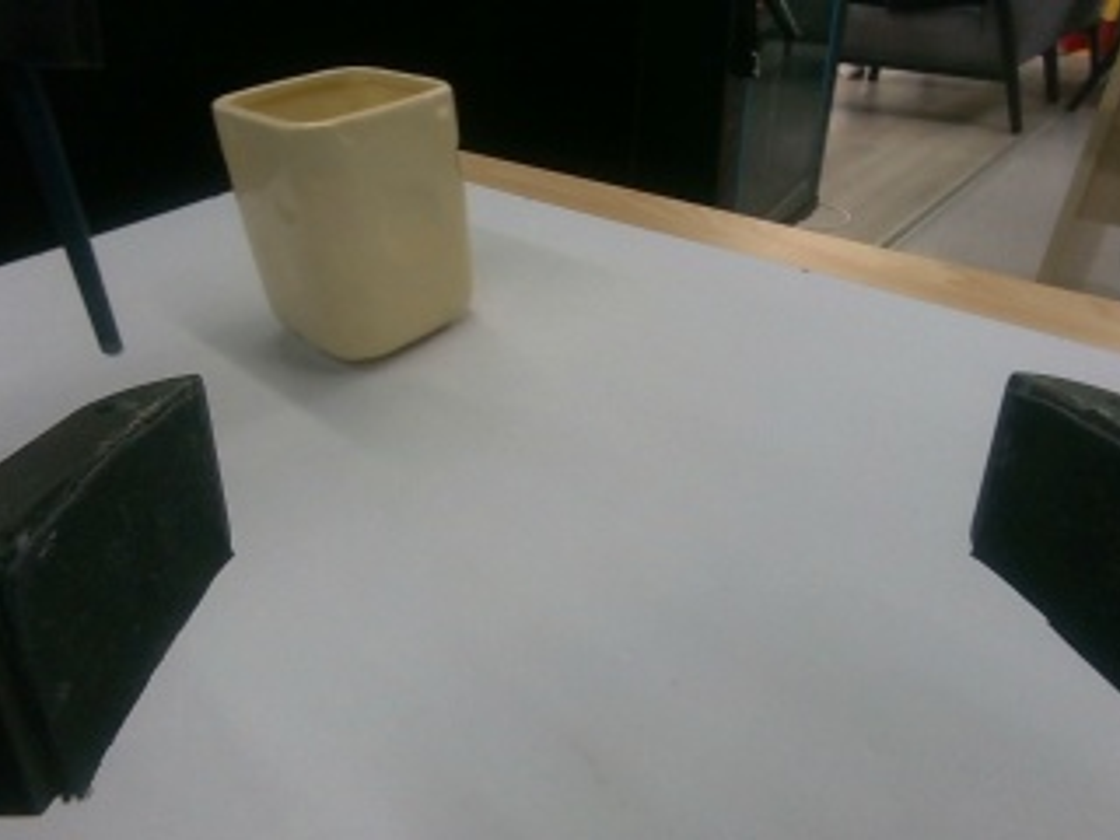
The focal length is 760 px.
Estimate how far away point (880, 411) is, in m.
0.307
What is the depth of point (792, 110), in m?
1.810
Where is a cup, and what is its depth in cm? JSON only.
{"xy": [337, 134], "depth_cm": 28.9}
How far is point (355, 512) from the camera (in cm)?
27.2
